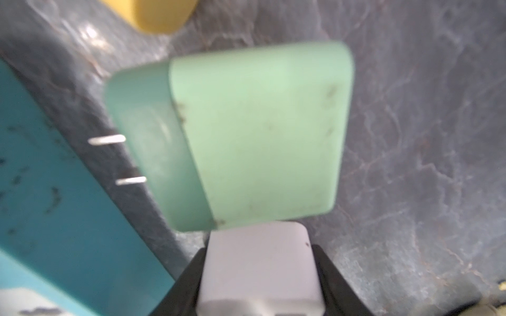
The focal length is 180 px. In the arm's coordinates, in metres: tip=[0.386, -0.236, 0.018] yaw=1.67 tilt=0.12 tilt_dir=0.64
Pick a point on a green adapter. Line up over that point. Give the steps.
Green adapter: at (230, 123)
Where the gripper would land: (254, 247)
Offset right in the picture ≈ -0.005 m
Offset up in the picture ≈ 0.081 m
Picture right, in the arm's axes = (cos(yaw), sin(yaw)) = (cos(1.67), sin(1.67)) = (-0.099, 0.995)
Picture up, in the arm's axes = (-sin(yaw), cos(yaw)) = (-0.995, -0.099)
Move = offset right · picture right + offset up · picture up = -0.005 · (-0.099, 0.995) + 0.081 · (-0.995, -0.099) = (-0.080, -0.013) m
New position = tip + move = (0.386, -0.236) + (-0.080, -0.013) = (0.306, -0.249) m
Length of the move = √((-0.080)² + (-0.013)²) = 0.081 m
Already lined up (within 0.02 m)? 0.081 ≥ 0.02, so no
